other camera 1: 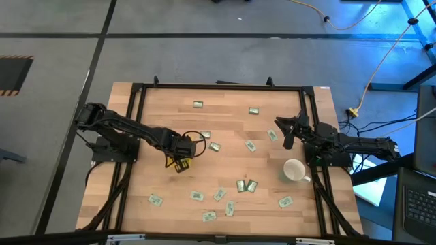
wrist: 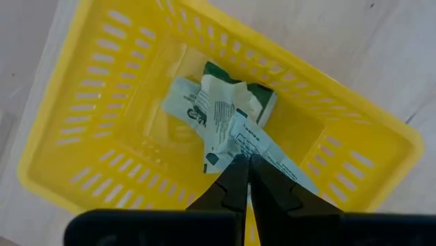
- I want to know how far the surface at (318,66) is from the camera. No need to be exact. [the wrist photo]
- About 0.14 meters.
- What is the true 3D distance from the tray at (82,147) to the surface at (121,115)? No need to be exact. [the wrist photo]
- About 0.03 meters.
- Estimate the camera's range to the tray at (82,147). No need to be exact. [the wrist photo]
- About 0.13 meters.
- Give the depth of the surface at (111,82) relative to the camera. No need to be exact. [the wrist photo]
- About 0.12 meters.
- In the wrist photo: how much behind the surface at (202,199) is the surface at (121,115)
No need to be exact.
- About 0.08 meters.
